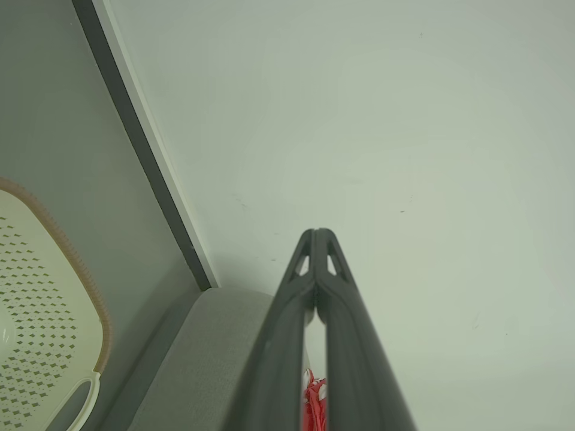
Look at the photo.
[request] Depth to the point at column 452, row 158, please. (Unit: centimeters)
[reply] 56.7 cm
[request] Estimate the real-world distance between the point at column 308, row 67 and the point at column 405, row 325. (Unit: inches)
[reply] 29.2 in
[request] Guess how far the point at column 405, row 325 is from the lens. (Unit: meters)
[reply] 0.829 m
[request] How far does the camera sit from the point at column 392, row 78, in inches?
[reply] 20.3 in
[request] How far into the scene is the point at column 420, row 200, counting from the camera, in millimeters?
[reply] 625 mm
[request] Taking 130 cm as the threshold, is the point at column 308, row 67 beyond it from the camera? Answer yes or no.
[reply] no
